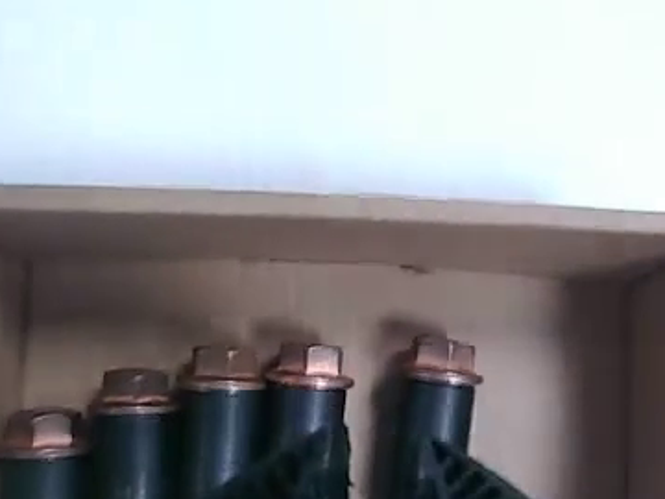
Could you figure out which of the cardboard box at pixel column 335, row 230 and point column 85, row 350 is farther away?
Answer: point column 85, row 350
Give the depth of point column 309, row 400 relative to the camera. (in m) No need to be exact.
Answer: 0.18
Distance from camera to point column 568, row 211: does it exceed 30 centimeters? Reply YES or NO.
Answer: NO.
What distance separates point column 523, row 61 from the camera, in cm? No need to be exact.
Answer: 20
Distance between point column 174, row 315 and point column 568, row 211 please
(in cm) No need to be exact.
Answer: 9
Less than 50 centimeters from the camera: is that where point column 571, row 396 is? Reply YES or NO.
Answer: YES.
